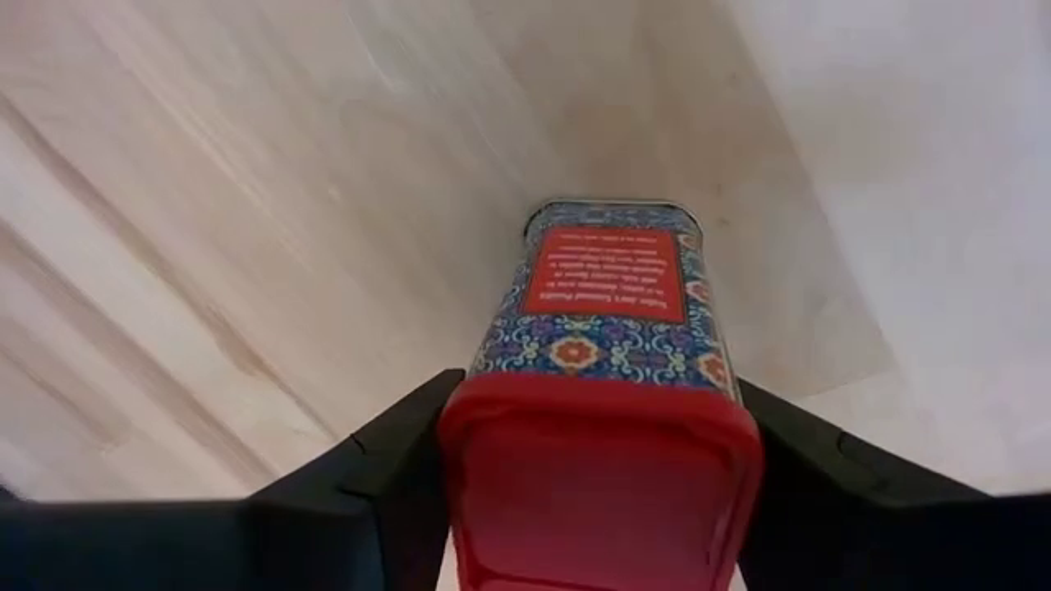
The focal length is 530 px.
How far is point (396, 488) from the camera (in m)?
0.066
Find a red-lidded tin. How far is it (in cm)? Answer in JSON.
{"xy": [600, 434], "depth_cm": 7.1}
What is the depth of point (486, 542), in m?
0.083
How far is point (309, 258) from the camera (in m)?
0.169
